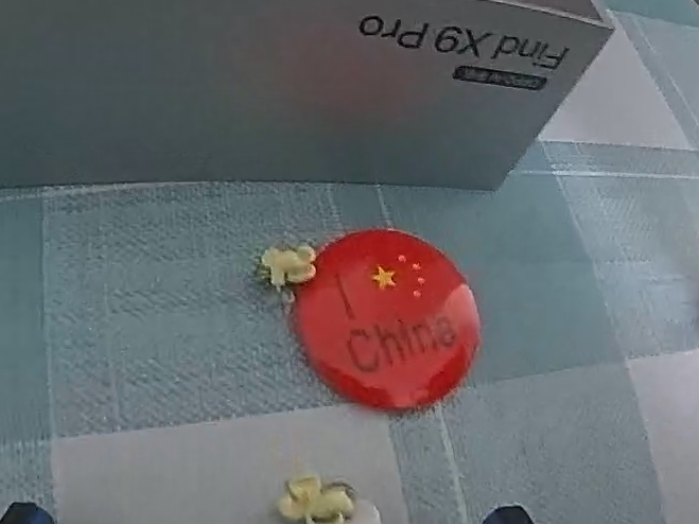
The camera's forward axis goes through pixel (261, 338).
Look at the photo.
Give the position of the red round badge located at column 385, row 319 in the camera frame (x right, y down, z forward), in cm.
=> (2.6, -0.7, 13.9)
